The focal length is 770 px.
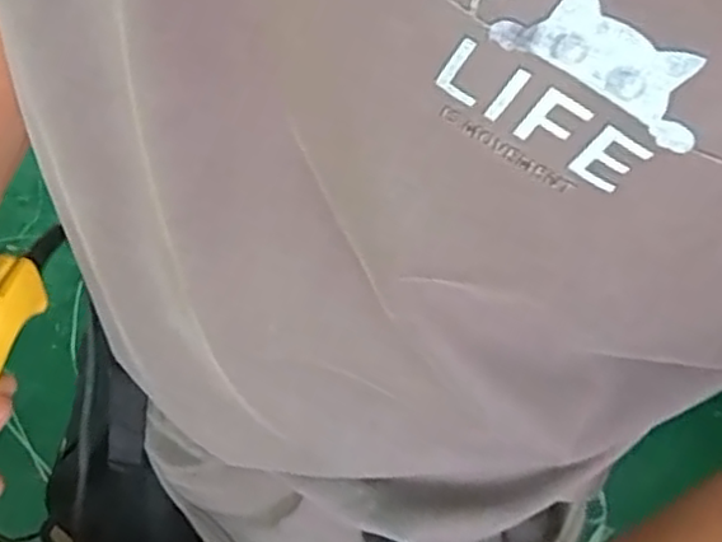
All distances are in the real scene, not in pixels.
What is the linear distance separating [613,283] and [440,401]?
0.327ft

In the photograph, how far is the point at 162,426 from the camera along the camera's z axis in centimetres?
45.6

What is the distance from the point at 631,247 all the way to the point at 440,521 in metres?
0.201

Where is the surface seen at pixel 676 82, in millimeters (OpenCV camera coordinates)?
(57, -36, 162)

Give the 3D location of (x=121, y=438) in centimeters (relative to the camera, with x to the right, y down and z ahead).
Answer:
(-16.0, 11.2, 49.8)

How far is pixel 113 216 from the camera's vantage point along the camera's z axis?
303mm

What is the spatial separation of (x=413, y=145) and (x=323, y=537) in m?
0.288

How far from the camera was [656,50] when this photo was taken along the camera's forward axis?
161mm

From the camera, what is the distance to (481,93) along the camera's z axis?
6.94 inches

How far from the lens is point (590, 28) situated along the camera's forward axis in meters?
0.162

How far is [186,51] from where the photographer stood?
22.6 cm

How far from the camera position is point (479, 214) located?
201 mm

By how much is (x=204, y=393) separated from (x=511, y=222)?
0.635 feet

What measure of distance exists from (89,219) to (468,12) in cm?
20.3

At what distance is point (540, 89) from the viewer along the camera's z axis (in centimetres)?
17.3

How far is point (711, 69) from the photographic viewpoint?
159mm

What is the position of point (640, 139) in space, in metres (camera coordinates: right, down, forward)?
(0.053, -0.027, 0.172)
